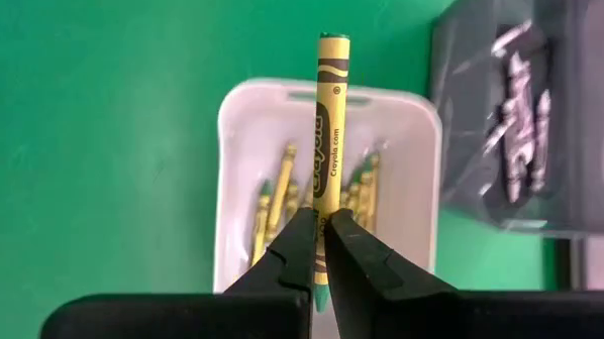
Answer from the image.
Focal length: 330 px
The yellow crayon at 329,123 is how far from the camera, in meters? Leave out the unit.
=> 0.094
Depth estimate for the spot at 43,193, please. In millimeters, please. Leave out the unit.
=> 230
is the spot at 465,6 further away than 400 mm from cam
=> no
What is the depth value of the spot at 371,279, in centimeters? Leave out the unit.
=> 6.4
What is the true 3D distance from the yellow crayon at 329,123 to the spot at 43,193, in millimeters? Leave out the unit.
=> 239
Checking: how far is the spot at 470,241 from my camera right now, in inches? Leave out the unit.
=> 12.1
